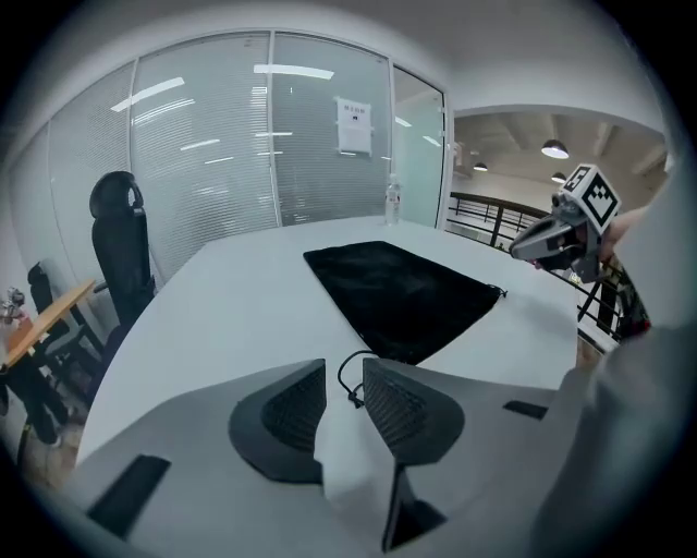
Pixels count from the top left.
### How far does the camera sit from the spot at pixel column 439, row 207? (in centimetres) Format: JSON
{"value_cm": 190.7}

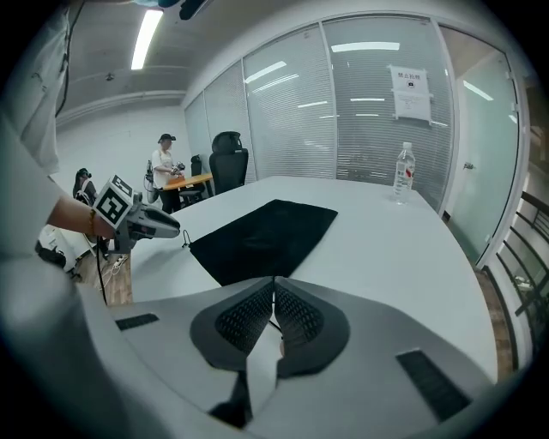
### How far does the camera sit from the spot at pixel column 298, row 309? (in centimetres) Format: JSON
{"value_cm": 7.6}

